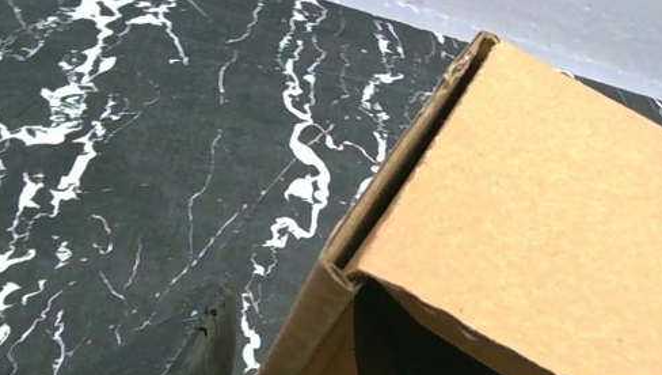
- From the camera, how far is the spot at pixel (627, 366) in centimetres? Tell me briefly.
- Depth: 7 cm.
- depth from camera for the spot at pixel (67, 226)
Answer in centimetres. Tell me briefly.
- 26 cm.
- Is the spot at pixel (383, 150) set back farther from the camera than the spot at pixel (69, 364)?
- Yes.
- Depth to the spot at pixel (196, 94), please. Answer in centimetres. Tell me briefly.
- 35 cm from the camera.
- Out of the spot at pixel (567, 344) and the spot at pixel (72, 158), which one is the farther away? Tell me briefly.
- The farther one is the spot at pixel (72, 158).
